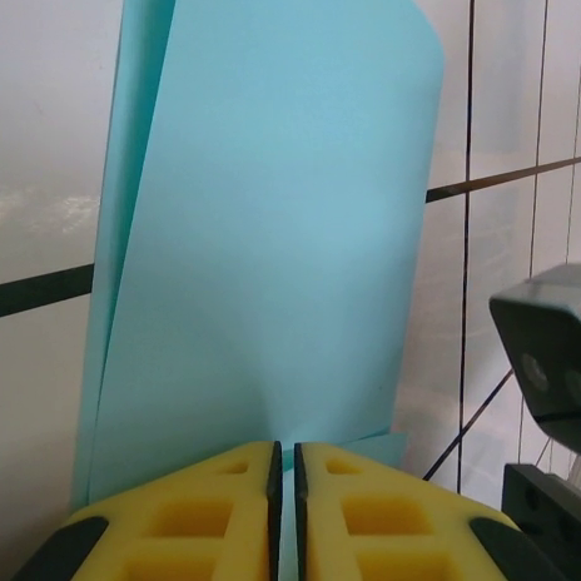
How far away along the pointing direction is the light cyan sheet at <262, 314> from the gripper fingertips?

About 0.015 m.

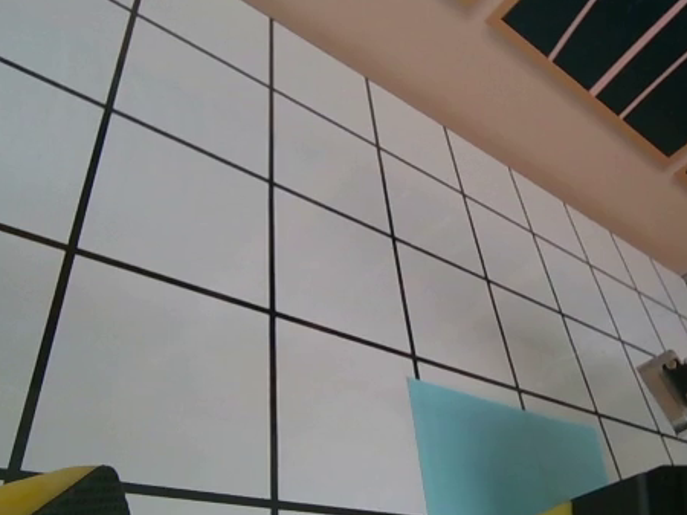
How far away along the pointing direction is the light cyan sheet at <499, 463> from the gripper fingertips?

About 0.214 m.

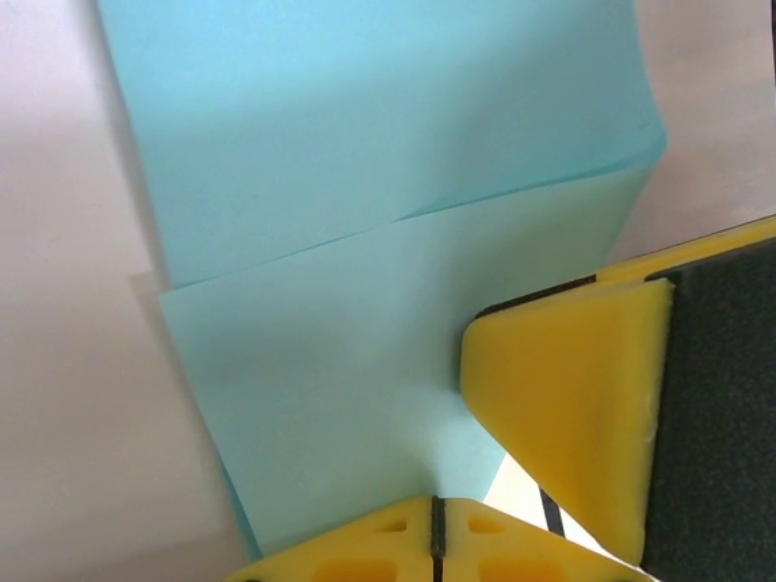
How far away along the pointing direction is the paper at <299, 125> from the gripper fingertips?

About 0.012 m.

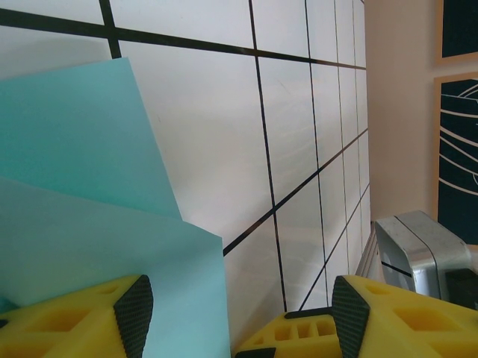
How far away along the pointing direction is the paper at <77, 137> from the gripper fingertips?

About 0.012 m.

